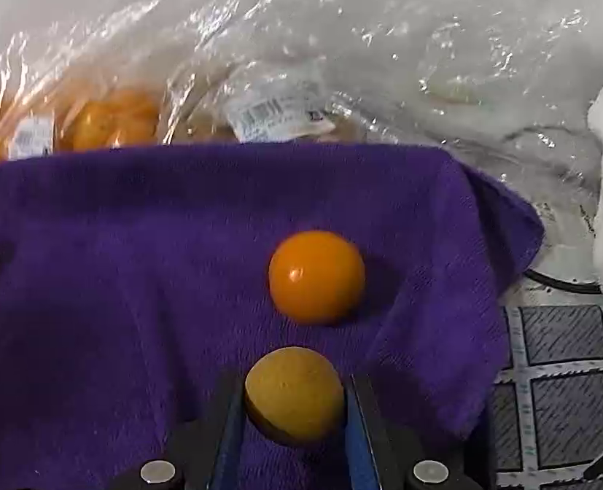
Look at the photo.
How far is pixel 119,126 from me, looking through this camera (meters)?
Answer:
0.267
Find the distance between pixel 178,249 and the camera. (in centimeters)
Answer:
20.3
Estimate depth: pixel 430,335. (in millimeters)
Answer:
139
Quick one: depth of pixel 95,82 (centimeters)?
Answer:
28.7
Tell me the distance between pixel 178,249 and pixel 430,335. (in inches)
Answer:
4.8
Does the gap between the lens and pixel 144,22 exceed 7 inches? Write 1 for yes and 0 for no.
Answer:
1
